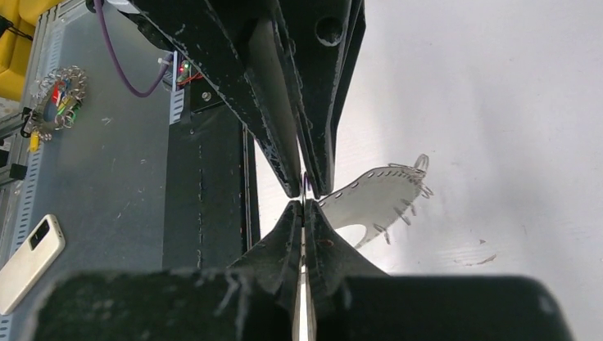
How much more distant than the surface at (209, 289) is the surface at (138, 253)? 46.8 cm
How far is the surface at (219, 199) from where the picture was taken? 45.9 cm
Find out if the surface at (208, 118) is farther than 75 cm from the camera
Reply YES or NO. NO
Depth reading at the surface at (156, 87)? 58.7 cm
